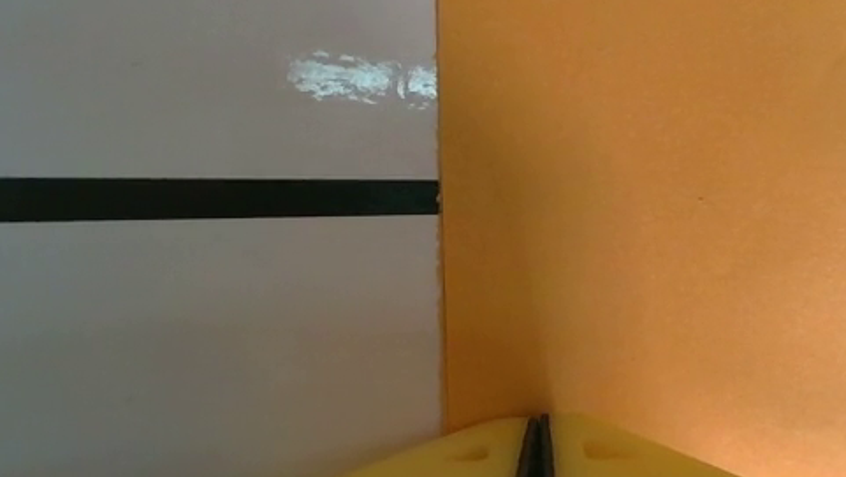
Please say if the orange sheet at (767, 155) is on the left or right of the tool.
Easy: right.
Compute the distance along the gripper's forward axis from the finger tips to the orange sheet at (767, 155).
Estimated 0.016 m.
